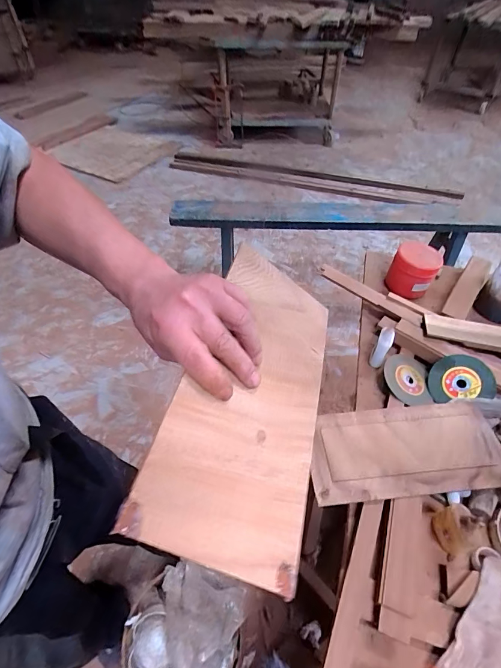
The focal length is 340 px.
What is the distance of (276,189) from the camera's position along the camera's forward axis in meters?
2.512

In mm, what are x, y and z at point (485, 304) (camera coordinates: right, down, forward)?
(497, -62, 726)

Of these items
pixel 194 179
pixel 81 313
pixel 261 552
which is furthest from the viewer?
pixel 194 179

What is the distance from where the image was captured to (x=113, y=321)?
1.621 metres

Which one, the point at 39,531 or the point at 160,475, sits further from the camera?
the point at 39,531

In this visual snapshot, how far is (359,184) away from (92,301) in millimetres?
1970

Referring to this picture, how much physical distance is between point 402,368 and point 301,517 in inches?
16.96

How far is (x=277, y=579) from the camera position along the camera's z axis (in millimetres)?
245

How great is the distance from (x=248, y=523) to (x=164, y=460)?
0.261ft

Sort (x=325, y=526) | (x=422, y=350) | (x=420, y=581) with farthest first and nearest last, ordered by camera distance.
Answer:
(x=325, y=526)
(x=422, y=350)
(x=420, y=581)

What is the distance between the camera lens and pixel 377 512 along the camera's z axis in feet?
1.566

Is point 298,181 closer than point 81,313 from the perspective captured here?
No

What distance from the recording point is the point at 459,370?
61.0cm

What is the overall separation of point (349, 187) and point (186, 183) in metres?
1.168

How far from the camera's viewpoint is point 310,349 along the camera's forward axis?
14.77 inches

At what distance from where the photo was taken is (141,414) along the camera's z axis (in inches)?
52.12

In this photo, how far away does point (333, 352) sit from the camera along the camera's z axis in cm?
156.6

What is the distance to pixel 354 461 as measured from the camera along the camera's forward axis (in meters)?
0.510

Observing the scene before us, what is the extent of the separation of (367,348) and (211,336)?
0.482 metres

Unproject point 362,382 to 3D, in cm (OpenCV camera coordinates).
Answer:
(20.9, 9.0, 64.1)

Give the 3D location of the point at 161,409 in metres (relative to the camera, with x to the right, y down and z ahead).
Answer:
(-0.346, 0.296, 1.341)

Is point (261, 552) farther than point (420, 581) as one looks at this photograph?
No

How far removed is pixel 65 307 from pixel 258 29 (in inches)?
81.90
